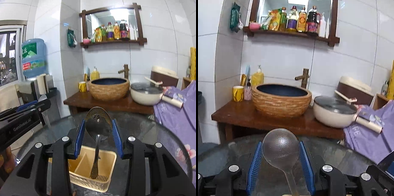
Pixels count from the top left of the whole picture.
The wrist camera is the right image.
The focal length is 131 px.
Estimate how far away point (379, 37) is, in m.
0.81
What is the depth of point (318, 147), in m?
0.54
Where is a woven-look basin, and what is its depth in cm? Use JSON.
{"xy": [282, 99], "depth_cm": 66.6}
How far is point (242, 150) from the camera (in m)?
0.47
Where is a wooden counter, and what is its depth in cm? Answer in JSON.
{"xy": [243, 113], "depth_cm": 77.2}
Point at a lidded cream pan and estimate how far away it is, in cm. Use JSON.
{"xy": [334, 111], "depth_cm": 65.2}
